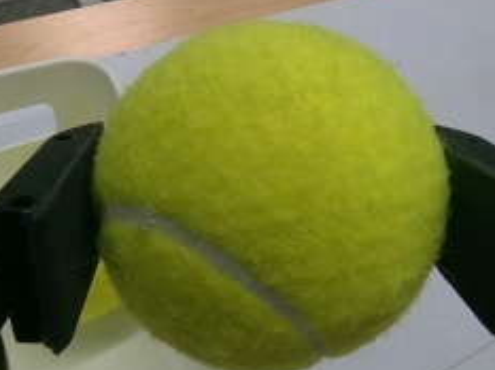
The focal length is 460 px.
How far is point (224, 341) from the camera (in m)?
0.082
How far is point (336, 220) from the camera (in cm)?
7.3
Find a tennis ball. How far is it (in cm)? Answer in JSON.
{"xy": [270, 171], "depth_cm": 7.2}
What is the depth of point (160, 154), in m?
0.078
